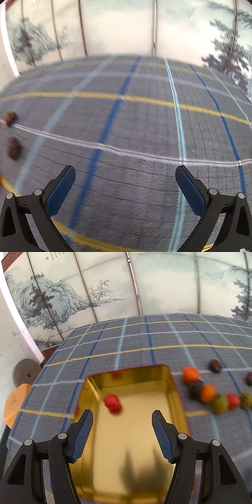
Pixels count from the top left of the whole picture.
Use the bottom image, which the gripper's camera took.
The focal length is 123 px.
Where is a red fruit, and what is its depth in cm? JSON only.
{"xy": [113, 403], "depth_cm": 22.8}
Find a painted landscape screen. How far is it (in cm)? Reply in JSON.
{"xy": [101, 284], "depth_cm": 80.0}
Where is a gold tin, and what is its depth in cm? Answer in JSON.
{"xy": [176, 396], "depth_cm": 18.8}
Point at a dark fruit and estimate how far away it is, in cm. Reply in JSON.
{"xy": [196, 388], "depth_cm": 19.8}
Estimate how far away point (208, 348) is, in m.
0.311
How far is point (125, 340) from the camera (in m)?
0.428
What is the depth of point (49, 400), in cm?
30.8
